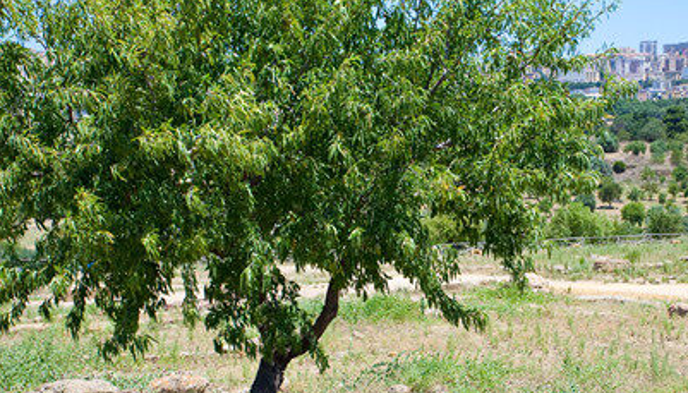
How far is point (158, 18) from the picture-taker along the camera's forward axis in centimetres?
801

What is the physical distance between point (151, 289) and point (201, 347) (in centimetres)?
1073

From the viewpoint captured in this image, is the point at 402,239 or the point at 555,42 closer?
the point at 402,239

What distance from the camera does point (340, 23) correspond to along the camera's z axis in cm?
852

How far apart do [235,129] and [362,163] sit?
57.8 inches

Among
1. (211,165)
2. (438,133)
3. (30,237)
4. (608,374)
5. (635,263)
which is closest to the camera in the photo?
(211,165)

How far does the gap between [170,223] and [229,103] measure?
4.97 feet

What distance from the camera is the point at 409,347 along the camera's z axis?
18.0 meters

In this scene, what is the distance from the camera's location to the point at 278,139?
829 centimetres

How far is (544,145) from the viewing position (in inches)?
379

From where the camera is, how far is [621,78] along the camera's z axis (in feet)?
32.0

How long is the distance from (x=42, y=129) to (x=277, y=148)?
8.20 ft

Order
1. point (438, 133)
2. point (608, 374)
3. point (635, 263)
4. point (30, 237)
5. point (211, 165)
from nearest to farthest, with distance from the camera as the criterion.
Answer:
point (211, 165) → point (438, 133) → point (608, 374) → point (635, 263) → point (30, 237)

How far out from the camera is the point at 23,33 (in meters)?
9.01

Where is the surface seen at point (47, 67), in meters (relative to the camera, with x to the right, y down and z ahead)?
(-3.07, -1.35, 9.01)

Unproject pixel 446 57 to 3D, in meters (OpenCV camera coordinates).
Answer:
(1.21, -1.64, 9.77)

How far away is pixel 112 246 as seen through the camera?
802cm

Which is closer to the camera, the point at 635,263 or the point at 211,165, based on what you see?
the point at 211,165

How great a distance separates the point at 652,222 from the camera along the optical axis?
208ft

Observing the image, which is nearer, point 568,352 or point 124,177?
point 124,177

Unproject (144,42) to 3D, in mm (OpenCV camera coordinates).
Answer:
(-1817, -1422, 7843)

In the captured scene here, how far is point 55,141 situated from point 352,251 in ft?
10.6

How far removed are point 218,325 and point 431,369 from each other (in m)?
6.28
